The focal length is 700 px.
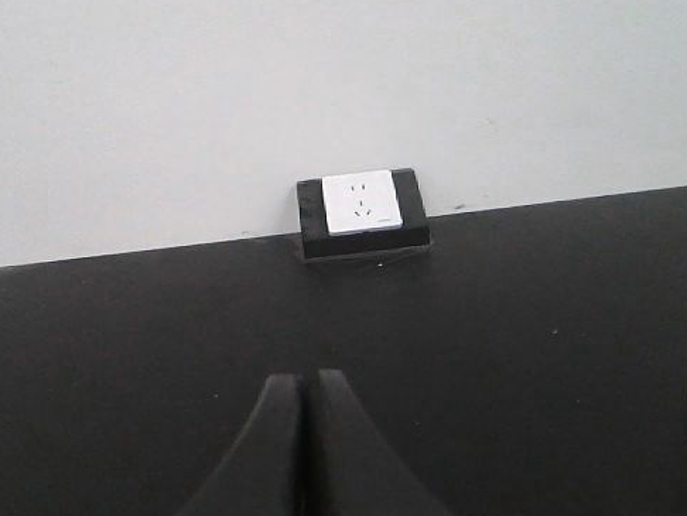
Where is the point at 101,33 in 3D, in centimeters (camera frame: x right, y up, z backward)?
(-27.0, 25.1, -76.1)

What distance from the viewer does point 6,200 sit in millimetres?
824

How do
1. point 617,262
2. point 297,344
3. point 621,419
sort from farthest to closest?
point 617,262 → point 297,344 → point 621,419

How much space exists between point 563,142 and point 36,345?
640 mm

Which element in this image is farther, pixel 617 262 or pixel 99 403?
pixel 617 262

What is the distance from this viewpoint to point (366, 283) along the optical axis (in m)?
0.726

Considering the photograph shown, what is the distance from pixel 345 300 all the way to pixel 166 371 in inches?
7.47

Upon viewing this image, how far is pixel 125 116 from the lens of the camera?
80.0 cm

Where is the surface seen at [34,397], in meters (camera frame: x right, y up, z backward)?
(-0.260, -0.118, -0.578)

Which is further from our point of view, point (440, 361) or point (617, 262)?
point (617, 262)

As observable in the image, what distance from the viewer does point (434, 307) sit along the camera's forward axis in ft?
2.179

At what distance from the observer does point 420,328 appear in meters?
0.629

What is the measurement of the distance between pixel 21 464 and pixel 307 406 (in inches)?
18.69

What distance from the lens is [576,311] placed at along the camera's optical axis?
0.636 m

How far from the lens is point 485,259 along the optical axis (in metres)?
0.752

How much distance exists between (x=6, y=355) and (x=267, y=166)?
36.1cm

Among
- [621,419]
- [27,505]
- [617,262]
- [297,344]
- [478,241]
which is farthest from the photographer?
[478,241]

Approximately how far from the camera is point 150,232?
2.819 ft

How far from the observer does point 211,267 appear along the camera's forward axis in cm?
79.6

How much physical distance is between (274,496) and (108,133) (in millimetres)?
795

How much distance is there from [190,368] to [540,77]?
1.736 ft

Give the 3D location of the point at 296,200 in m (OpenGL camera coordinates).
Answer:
(-0.059, 0.072, -0.863)
